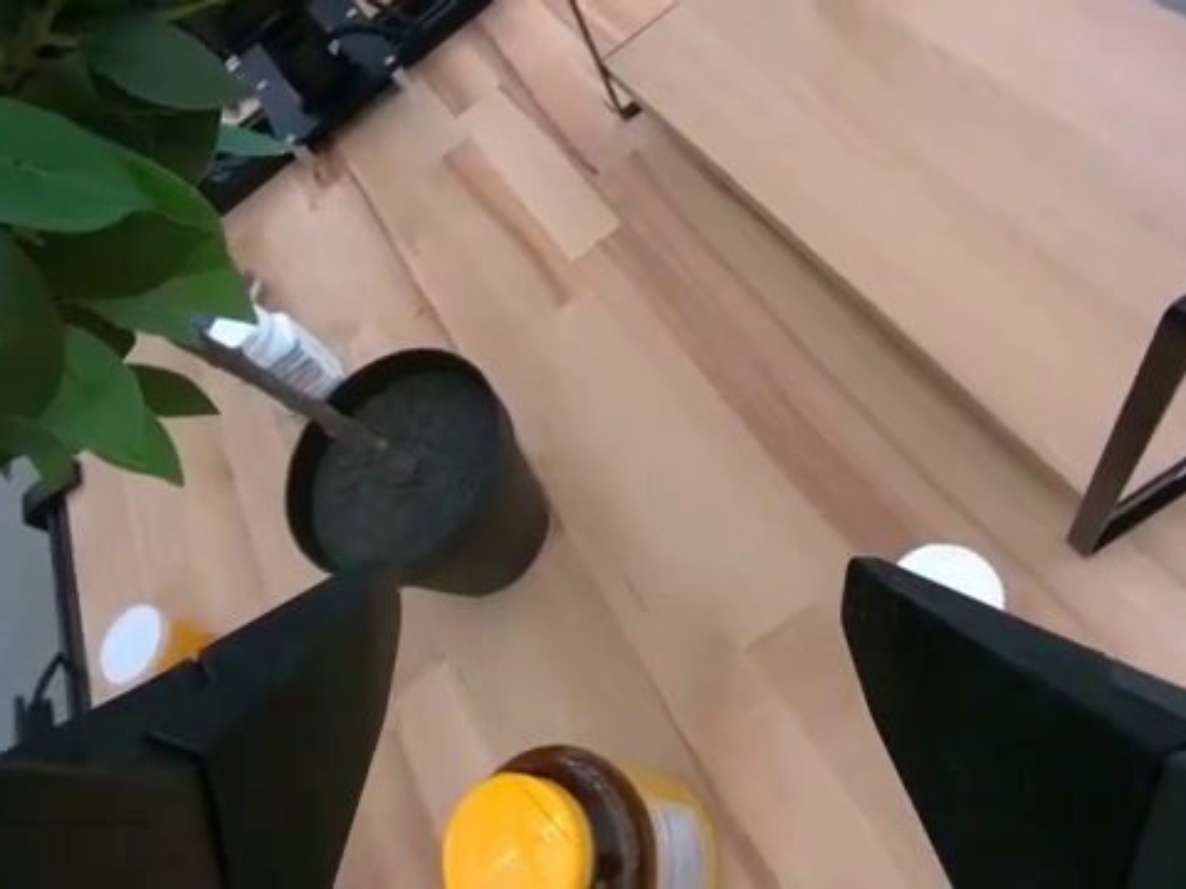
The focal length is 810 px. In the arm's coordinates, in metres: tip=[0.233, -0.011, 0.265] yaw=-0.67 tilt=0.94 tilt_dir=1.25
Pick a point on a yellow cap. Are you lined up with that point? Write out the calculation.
Yellow cap: at (520, 840)
Where the gripper would land if lowered straight down: (866, 792)
Offset right in the picture ≈ -0.090 m
Offset up in the picture ≈ -0.023 m
Picture right, in the arm's axes = (cos(yaw), sin(yaw)) = (cos(-0.67), sin(-0.67)) = (0.784, -0.621)
Picture up, in the arm's axes = (-sin(yaw), cos(yaw)) = (0.621, 0.784)
Move = offset right × picture right + offset up × picture up = -0.090 × (0.784, -0.621) + (-0.023) × (0.621, 0.784) = (-0.085, 0.038) m
New position = tip + move = (0.233, -0.011) + (-0.085, 0.038) = (0.148, 0.027) m
Length of the move = √((-0.085)² + 0.038²) = 0.093 m
Lined up (within 0.02 m)? 0.093 ≥ 0.02, so no
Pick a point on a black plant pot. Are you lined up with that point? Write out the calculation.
Black plant pot: at (421, 396)
Where the gripper would land if lowered straight down: (866, 792)
Offset right in the picture ≈ -0.176 m
Offset up in the picture ≈ 0.186 m
Picture right, in the arm's axes = (cos(yaw), sin(yaw)) = (cos(-0.67), sin(-0.67)) = (0.784, -0.621)
Picture up, in the arm's axes = (-sin(yaw), cos(yaw)) = (0.621, 0.784)
Move = offset right × picture right + offset up × picture up = -0.176 × (0.784, -0.621) + 0.186 × (0.621, 0.784) = (-0.022, 0.255) m
New position = tip + move = (0.233, -0.011) + (-0.022, 0.255) = (0.211, 0.244) m
Length of the move = √((-0.022)² + 0.255²) = 0.256 m
Lined up (within 0.02 m)? 0.256 ≥ 0.02, so no
